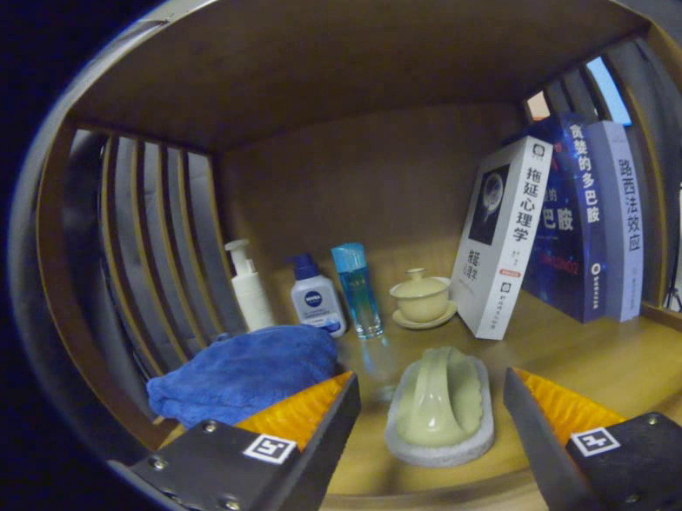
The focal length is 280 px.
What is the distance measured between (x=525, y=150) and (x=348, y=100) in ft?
0.849

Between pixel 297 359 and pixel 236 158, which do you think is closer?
pixel 297 359

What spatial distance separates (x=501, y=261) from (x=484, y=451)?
20.6 cm

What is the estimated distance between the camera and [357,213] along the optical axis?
1.453 ft

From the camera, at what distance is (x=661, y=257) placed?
14.4 centimetres

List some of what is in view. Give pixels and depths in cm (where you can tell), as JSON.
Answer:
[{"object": "crumpled blue cloth", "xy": [242, 374], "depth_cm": 21.8}, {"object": "clear blue bottle", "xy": [357, 289]}, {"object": "blue cap", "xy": [304, 267], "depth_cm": 39.1}, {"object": "white pump bottle", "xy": [249, 284], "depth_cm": 39.8}, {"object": "wooden countertop", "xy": [617, 361], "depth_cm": 14.1}, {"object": "saucer", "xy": [431, 324], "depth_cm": 33.2}]

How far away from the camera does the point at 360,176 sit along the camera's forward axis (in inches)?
17.12

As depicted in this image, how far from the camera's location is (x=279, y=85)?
0.914 feet

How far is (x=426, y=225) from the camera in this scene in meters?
0.427

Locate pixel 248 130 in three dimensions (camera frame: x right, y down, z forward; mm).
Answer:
(-163, -220, 398)

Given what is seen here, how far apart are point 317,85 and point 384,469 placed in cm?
43.7

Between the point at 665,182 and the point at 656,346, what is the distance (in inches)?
7.49

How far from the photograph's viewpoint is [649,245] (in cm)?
16.0

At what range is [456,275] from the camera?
1.281 ft

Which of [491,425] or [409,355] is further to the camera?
[409,355]

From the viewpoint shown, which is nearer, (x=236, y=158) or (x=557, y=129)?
(x=557, y=129)

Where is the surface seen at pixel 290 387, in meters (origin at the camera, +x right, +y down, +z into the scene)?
(-0.046, 0.111, 0.194)

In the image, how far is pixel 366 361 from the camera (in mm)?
304
